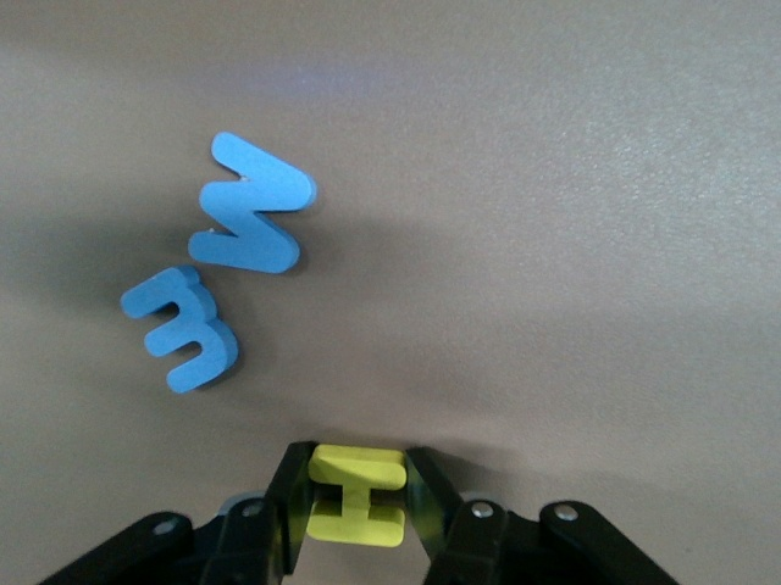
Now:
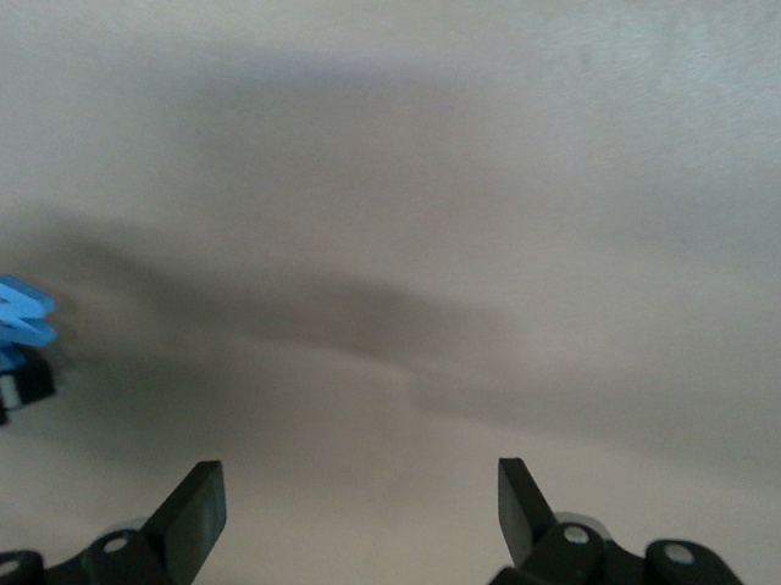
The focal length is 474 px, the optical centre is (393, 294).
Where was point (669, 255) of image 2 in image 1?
out of view
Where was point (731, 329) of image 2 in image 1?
out of view
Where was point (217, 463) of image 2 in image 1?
on the gripper
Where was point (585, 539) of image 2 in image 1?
on the gripper
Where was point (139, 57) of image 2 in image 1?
out of view
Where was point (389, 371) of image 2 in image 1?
out of view
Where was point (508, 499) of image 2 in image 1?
on the gripper
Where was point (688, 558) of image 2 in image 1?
on the gripper
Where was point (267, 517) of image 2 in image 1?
out of view
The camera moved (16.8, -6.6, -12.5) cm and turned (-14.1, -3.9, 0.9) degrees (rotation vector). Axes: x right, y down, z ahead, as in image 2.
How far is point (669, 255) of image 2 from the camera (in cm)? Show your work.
Match in image 1: out of view, so can't triangulate
Estimated depth ~ 19.2 cm
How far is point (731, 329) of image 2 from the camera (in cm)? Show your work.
Match in image 1: out of view, so can't triangulate
Estimated depth ~ 20.1 cm
